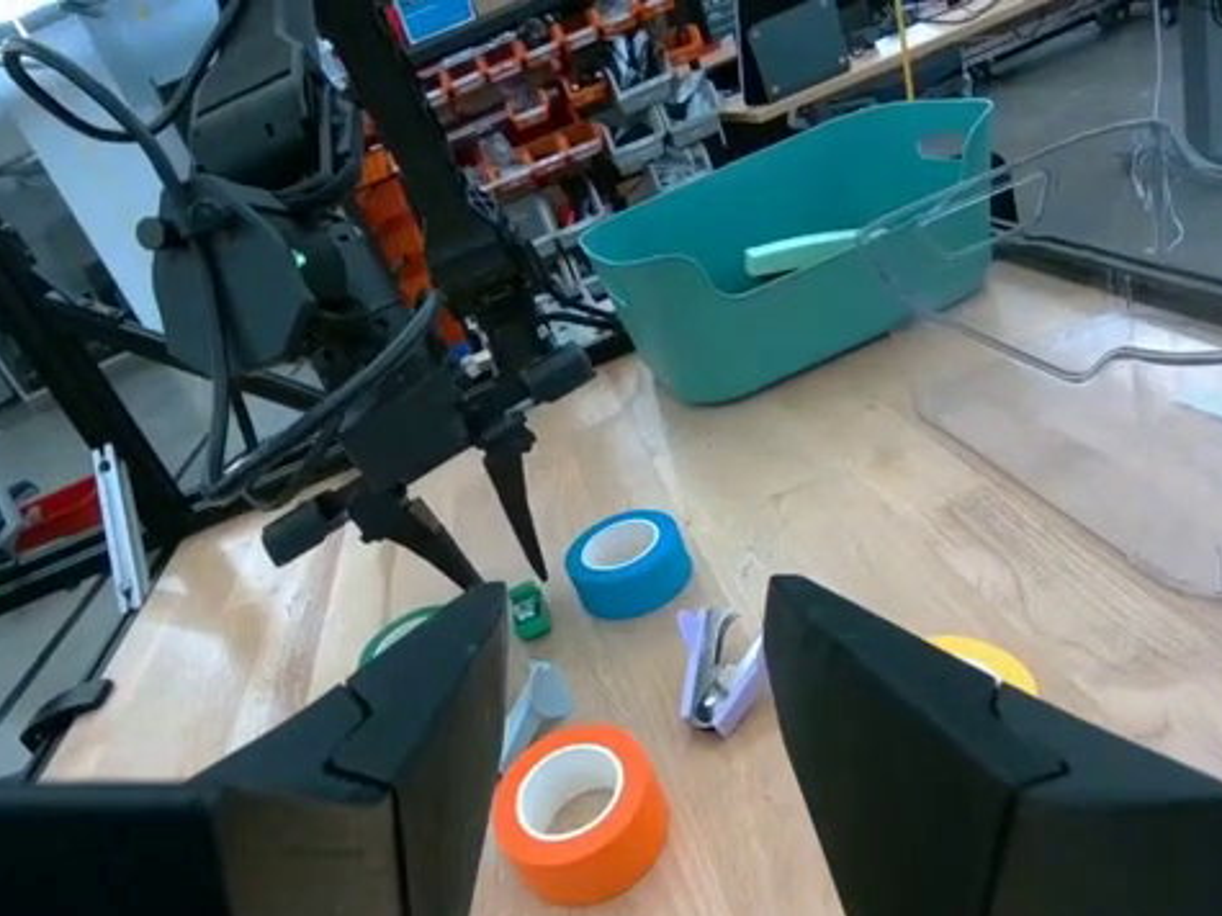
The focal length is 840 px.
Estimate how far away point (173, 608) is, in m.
0.648
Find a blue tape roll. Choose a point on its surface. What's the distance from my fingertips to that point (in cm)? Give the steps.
Where the fingertips would meet: pixel (637, 612), depth ≈ 10.9 cm
Blue tape roll: pixel (629, 564), depth ≈ 41.8 cm
Ahead = object depth - fingertip depth = 41.8 - 10.9 = 30.9 cm
Right of the fingertips ≈ 2.6 cm
Down from the fingertips ≈ 2.9 cm
Distance = sqrt(ahead^2 + right^2 + down^2) = sqrt(30.9^2 + 2.6^2 + 2.9^2) = 31.1 cm
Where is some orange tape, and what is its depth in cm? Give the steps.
Position in the image: (587, 863)
Edges: (505, 855), (654, 780)
Size in pixels = sqrt((654 - 505)^2 + (855 - 780)^2) = 167 px
Physical size ≈ 5.9 cm
Distance = focal length * physical size / size in pixels = 840 * 5.9 / 167 = 29.7 cm
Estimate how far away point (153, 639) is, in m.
0.611
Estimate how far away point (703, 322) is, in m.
0.547
